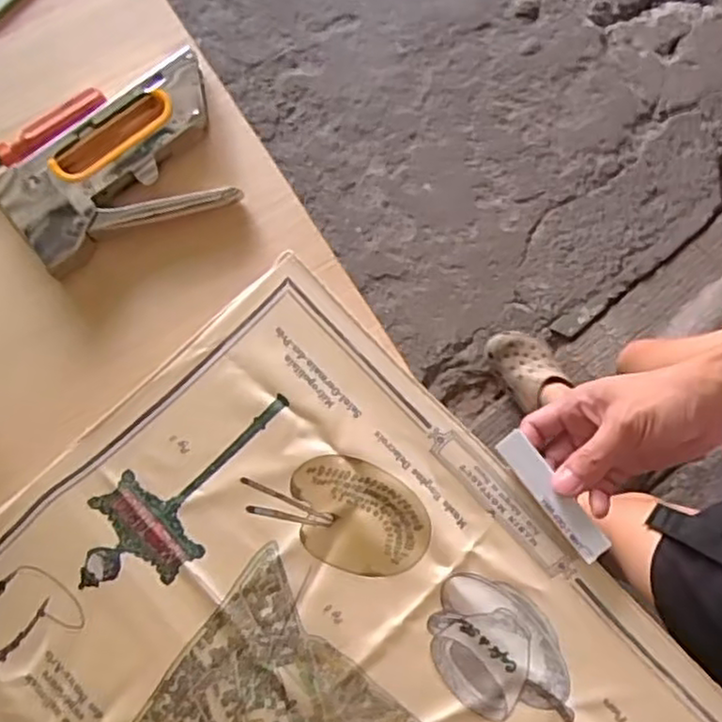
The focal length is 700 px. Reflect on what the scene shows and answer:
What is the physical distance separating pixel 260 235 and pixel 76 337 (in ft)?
0.480

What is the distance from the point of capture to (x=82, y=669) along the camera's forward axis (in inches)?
17.01

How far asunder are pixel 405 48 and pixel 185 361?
1.185 metres

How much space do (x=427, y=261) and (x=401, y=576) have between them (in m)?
0.972

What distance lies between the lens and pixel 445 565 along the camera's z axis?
0.449 meters

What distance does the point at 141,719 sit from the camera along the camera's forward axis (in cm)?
42.7

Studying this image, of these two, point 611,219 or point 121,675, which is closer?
point 121,675

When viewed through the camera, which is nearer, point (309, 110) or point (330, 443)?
point (330, 443)

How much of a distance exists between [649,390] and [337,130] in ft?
3.582

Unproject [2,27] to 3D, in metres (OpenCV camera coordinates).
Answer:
(-0.274, -0.254, 0.532)

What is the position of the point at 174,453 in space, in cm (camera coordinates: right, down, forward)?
(-12.3, 6.1, 46.1)

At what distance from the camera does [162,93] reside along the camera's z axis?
0.494 metres

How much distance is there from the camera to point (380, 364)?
1.572 feet

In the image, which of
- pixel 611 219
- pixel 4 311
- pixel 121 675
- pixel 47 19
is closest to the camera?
pixel 121 675

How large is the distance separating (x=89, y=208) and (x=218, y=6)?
1134 mm

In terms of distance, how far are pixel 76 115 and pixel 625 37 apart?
1355 mm

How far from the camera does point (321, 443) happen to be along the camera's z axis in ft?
1.520

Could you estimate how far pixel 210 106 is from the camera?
520mm

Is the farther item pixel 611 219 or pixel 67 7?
pixel 611 219

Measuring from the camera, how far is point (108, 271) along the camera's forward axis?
19.26 inches

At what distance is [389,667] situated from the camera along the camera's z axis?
0.438 m

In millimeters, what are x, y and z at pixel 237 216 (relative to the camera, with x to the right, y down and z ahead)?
(-90, -105, 505)

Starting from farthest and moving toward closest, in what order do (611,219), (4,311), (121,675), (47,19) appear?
1. (611,219)
2. (47,19)
3. (4,311)
4. (121,675)
